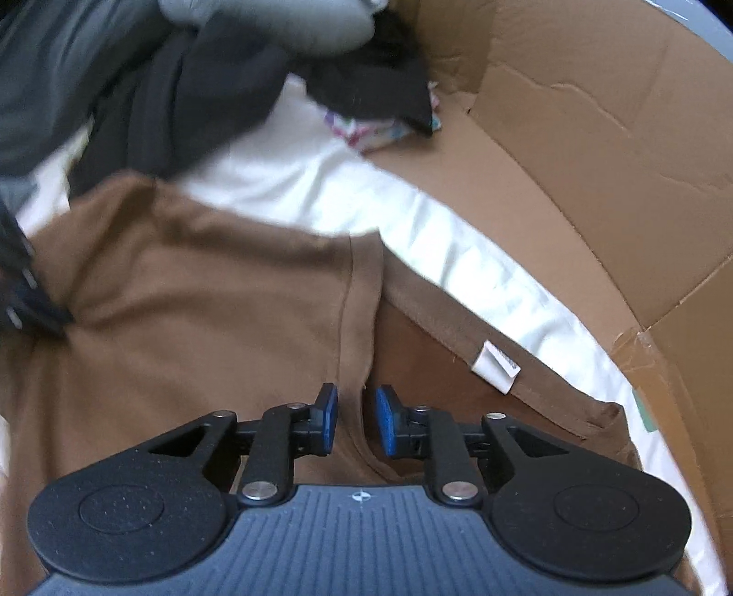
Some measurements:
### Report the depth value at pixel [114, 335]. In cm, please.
Roughly 19.0 cm.

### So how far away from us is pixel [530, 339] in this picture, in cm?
Roughly 19.7 cm.

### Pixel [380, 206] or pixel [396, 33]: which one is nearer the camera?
Pixel [380, 206].

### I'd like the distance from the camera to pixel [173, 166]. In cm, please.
Roughly 23.0 cm.

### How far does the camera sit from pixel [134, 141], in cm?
Roughly 22.3 cm.

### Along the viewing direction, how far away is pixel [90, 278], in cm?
Roughly 19.7 cm.

